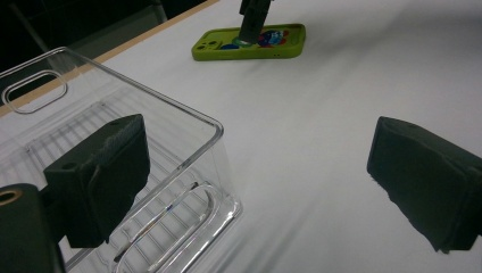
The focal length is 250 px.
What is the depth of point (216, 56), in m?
0.331
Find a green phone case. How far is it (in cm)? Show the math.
Position in the image: (219, 46)
Edges: (192, 47), (303, 40)
Size in pixels = √((303 − 192)² + (47 − 40)²) = 111 px
Real size ≈ 15.3 cm
Depth = focal length × real size ÷ size in pixels = 250 × 15.3 ÷ 111 = 34.5 cm
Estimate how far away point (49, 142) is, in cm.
26.7
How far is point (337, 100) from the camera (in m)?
0.232
